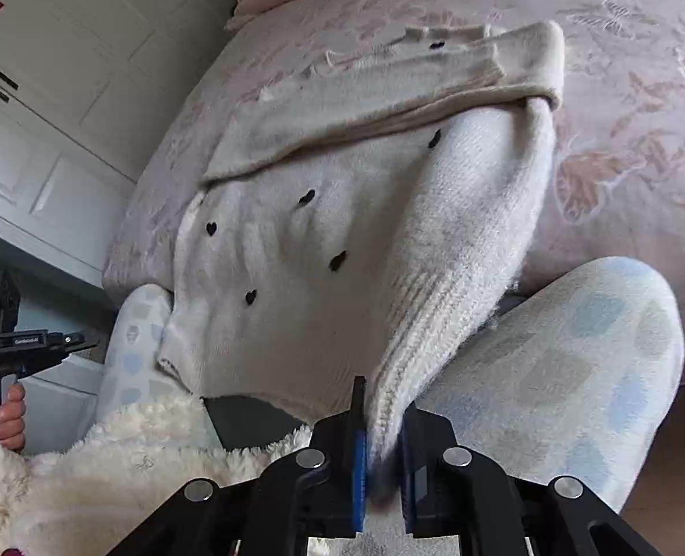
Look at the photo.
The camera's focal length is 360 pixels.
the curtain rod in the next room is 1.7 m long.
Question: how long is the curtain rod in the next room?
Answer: 1.7 m

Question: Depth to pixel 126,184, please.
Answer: 1294 millimeters

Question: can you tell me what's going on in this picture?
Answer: a gripper is holding the sleeve of a knitted garment laid over the edge of a bed, with someone's patterned pajama legs on either side and another gripper at the left.

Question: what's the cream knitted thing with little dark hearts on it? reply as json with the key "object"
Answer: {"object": "sweater"}

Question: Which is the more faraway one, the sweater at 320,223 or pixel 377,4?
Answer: Pixel 377,4

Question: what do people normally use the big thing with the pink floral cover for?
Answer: it's for sleeping or resting on.

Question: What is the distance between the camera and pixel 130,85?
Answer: 1255 millimeters

